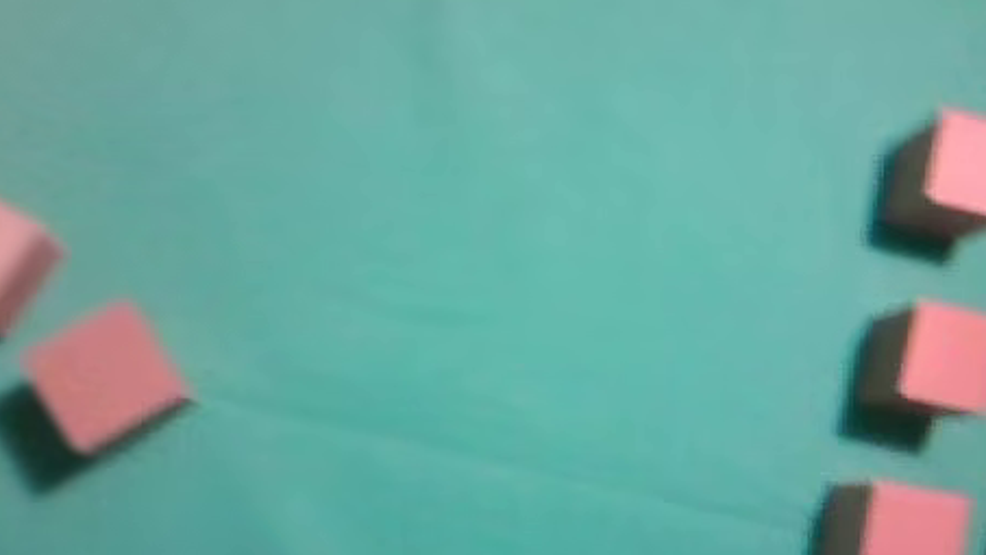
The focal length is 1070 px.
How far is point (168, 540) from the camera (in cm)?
31.1
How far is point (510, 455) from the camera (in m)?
0.333
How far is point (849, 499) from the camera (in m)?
0.331
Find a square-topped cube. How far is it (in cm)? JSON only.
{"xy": [963, 175], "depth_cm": 32.6}
